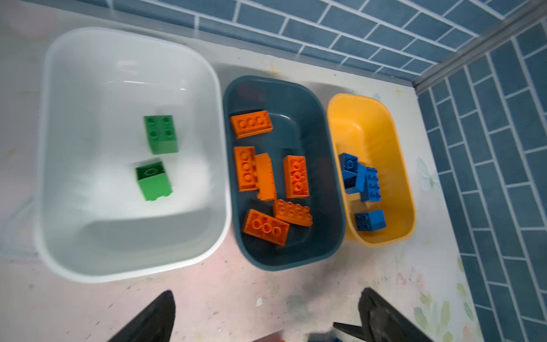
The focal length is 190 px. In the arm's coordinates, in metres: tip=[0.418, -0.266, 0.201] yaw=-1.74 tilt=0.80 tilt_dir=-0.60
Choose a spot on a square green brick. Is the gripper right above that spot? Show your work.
Square green brick: pixel (160, 126)
Where the gripper would land: (209, 259)
Offset right in the image ≈ -0.073 m
Offset up in the image ≈ 0.150 m
Image right, in the arm's axes = (cos(yaw), sin(yaw)) = (cos(-1.74), sin(-1.74)) = (-0.168, -0.986)
Image up, in the arm's axes = (-sin(yaw), cos(yaw)) = (0.986, -0.168)
Move = offset right × image right + offset up × image up = -0.073 × (-0.168, -0.986) + 0.150 × (0.986, -0.168) = (0.160, 0.047) m
Goal = tip + move = (0.418, -0.266) + (0.160, 0.047) = (0.578, -0.219) m
Length of the move = √(0.160² + 0.047²) = 0.167 m
Lined up (within 0.02 m)? 0.167 ≥ 0.02, so no
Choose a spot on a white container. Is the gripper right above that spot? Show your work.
White container: pixel (116, 76)
Where the gripper would land: (209, 259)
Offset right in the image ≈ -0.133 m
Offset up in the image ≈ 0.219 m
Image right, in the arm's axes = (cos(yaw), sin(yaw)) = (cos(-1.74), sin(-1.74)) = (-0.168, -0.986)
Image up, in the arm's axes = (-sin(yaw), cos(yaw)) = (0.986, -0.168)
Move = offset right × image right + offset up × image up = -0.133 × (-0.168, -0.986) + 0.219 × (0.986, -0.168) = (0.238, 0.094) m
Goal = tip + move = (0.418, -0.266) + (0.238, 0.094) = (0.656, -0.172) m
Length of the move = √(0.238² + 0.094²) = 0.256 m
Lined up (within 0.02 m)? 0.256 ≥ 0.02, so no
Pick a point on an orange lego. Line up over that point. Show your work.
Orange lego: pixel (265, 227)
Where the gripper would land: (209, 259)
Offset right in the image ≈ 0.074 m
Offset up in the image ≈ 0.040 m
Image right, in the arm's axes = (cos(yaw), sin(yaw)) = (cos(-1.74), sin(-1.74)) = (-0.168, -0.986)
Image up, in the arm's axes = (-sin(yaw), cos(yaw)) = (0.986, -0.168)
Move = offset right × image right + offset up × image up = 0.074 × (-0.168, -0.986) + 0.040 × (0.986, -0.168) = (0.027, -0.080) m
Goal = tip + move = (0.418, -0.266) + (0.027, -0.080) = (0.445, -0.346) m
Length of the move = √(0.027² + (-0.080)²) = 0.084 m
Lined up to begin with (within 0.02 m)? 0.084 ≥ 0.02, so no
